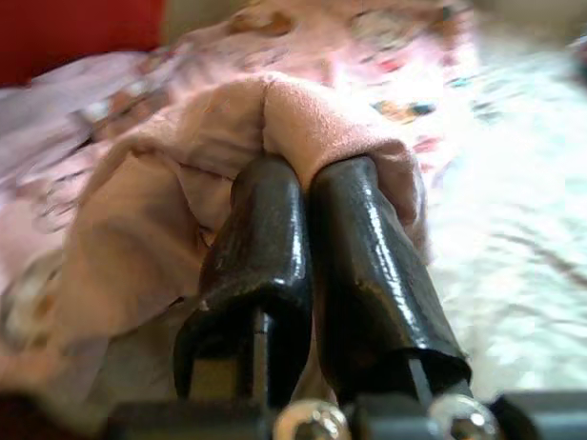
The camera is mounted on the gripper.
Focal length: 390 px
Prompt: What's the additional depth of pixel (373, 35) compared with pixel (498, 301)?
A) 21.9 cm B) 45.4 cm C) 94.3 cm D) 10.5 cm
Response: B)

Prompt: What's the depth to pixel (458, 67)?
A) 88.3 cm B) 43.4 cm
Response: A)

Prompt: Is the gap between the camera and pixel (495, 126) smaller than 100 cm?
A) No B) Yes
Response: B)

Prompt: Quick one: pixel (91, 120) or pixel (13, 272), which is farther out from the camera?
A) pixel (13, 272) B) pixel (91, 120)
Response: B)

